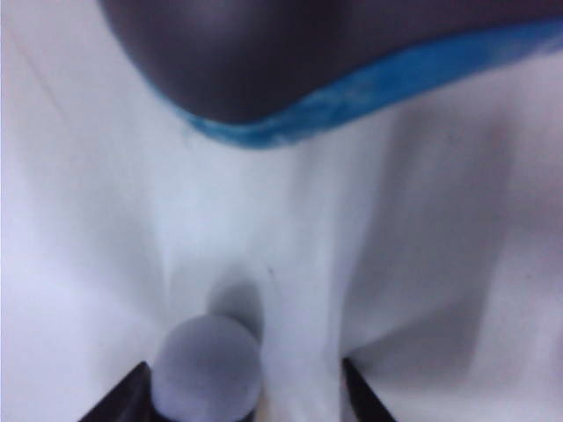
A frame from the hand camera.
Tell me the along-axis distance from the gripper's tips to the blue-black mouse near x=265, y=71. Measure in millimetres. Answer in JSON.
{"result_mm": 15}

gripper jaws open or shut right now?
The jaws are open, with a gap between them.

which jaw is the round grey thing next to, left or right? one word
Left

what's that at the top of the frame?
It's a smooth, dark, rounded object with a blue edge, though it's too blurry to say exactly what it is.

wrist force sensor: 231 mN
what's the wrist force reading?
231 mN

